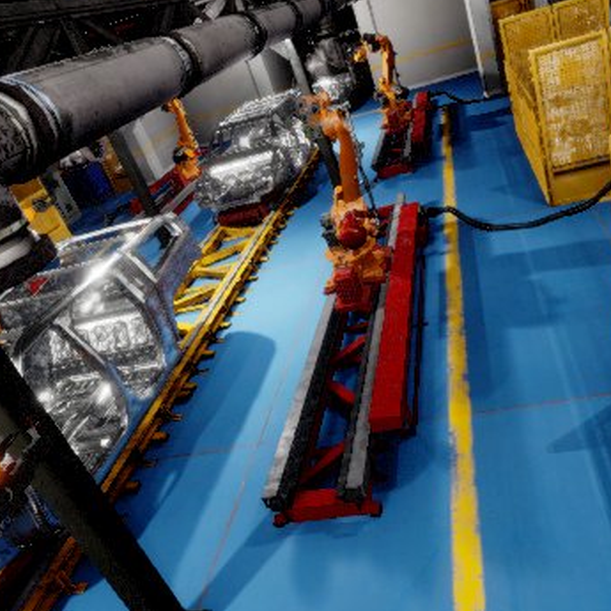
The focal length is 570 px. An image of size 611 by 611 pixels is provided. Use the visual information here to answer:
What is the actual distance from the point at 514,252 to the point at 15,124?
19.6ft

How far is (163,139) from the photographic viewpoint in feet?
62.9

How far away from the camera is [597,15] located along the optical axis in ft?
31.5

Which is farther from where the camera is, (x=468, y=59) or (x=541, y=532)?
(x=468, y=59)

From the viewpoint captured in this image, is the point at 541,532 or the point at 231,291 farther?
the point at 231,291

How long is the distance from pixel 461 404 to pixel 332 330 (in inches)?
74.4

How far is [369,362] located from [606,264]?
10.1 feet

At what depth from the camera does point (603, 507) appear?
12.7ft

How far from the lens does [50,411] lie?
7.12 metres

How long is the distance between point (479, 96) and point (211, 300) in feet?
33.9

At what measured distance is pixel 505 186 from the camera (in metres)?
8.98

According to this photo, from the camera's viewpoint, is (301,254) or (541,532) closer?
(541,532)

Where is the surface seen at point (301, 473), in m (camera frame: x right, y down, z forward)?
(0.00, 1.39, 4.96)

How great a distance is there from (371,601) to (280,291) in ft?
16.8

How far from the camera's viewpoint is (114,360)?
7.11 meters

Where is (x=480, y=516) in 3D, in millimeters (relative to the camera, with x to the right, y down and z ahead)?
(1306, 1527, 4184)

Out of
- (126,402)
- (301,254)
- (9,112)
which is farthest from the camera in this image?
(301,254)

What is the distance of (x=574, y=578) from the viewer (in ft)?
11.7

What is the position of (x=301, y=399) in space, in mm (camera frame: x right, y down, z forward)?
(0, 858, 5487)

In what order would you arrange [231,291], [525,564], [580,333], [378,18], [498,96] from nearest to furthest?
[525,564], [580,333], [231,291], [498,96], [378,18]

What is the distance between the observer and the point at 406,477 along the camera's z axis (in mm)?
4748

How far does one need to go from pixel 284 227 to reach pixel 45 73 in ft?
24.9

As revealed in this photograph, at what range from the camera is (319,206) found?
36.8 ft
